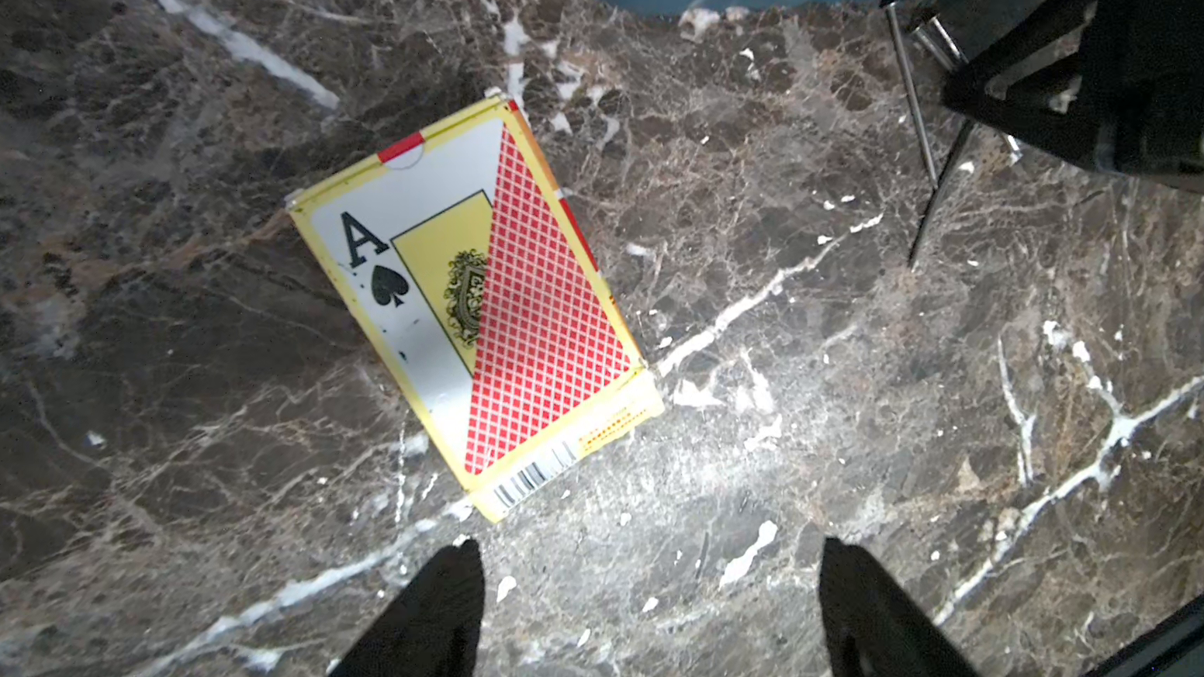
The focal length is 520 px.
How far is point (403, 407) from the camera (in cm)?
16.6
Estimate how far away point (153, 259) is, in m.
0.14
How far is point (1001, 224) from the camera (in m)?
0.24
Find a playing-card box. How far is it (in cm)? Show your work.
Position in the image: (442, 233)
Edge pixels: (393, 145), (586, 454)
Span in the image = sqrt((586 - 393)^2 + (454 - 145)^2) = 364 px
True span ≈ 10.3 cm
Depth = focal length * true span / span in the image = 520 * 10.3 / 364 = 14.7 cm
